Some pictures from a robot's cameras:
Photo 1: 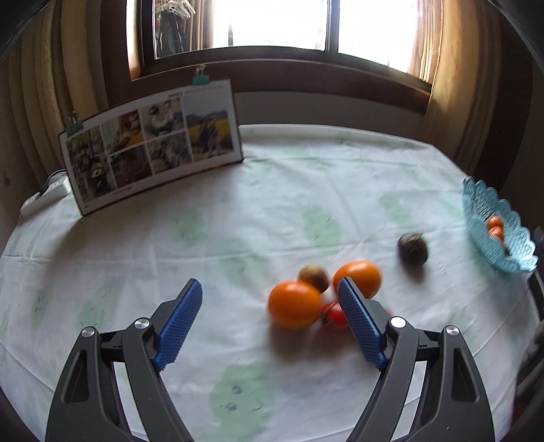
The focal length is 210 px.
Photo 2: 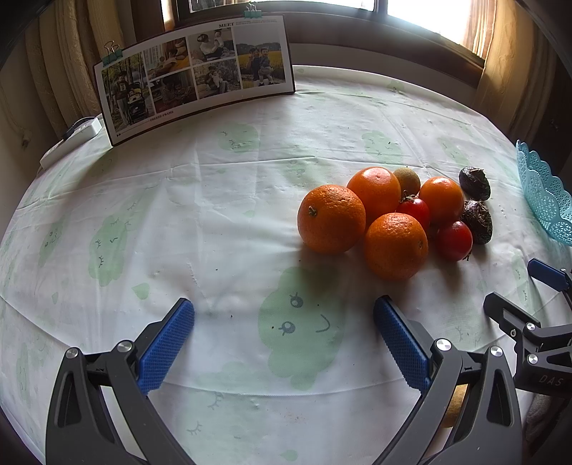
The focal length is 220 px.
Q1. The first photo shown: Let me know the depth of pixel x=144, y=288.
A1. roughly 170 mm

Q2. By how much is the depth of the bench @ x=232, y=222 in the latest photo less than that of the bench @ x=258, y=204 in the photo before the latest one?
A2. 112 mm

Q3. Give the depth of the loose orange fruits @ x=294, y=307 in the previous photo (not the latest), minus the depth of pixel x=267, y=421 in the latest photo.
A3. 61 mm

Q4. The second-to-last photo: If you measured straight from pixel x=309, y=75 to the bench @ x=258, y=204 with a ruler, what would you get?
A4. roughly 582 mm

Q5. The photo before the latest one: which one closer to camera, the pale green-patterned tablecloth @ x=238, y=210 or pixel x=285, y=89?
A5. the pale green-patterned tablecloth @ x=238, y=210

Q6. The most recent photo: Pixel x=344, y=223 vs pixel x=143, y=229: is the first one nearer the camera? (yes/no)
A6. yes

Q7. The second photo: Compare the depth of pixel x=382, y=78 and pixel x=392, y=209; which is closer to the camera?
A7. pixel x=392, y=209

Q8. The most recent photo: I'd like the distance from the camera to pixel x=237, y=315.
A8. roughly 110 mm

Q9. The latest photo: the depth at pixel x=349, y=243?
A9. roughly 113 mm

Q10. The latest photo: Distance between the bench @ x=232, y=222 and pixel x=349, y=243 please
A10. roughly 78 mm

